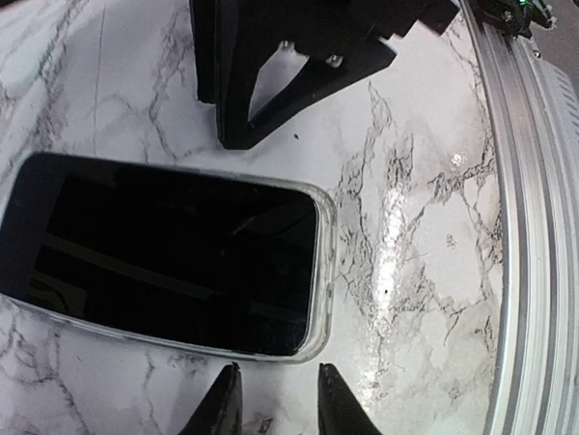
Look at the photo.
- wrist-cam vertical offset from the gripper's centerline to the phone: Up by 2.1 cm.
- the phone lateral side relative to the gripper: Left.
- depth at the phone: 12.2 cm.
